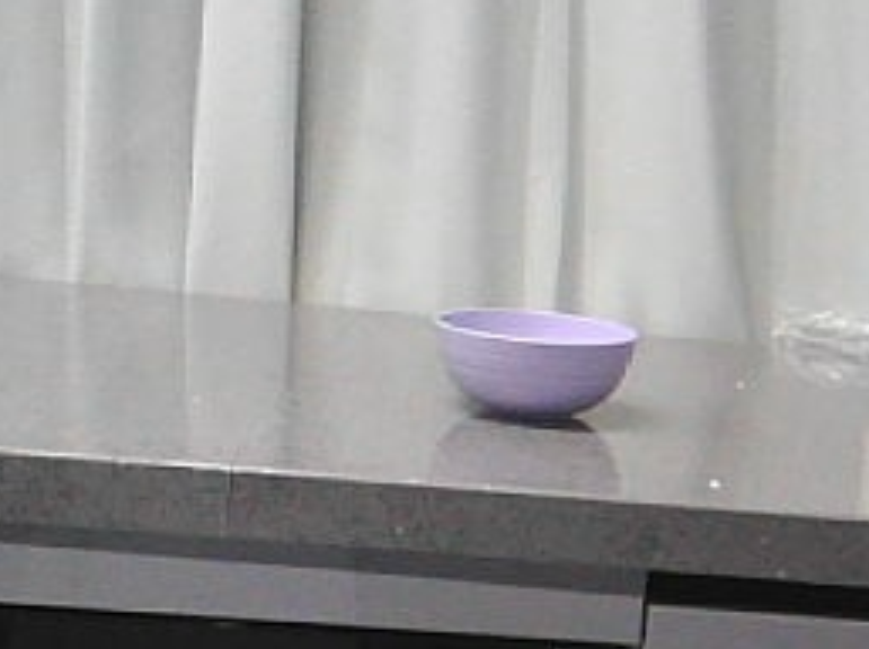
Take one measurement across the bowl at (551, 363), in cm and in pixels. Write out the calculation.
Actual size ≈ 11.4 cm
Opposite edges: (448, 363), (627, 363)
Size in the image = 627 - 448 = 179 px
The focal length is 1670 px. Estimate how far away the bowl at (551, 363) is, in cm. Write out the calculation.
Distance = focal length · actual size / size in the image = 1670 · 11.4 / 179 = 106.4 cm
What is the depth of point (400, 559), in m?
0.91
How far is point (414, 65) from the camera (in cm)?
148.8
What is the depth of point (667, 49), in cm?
137.4
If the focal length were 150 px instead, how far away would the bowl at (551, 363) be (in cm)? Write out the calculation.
Distance = focal length · actual size / size in the image = 150 · 11.4 / 179 = 9.6 cm
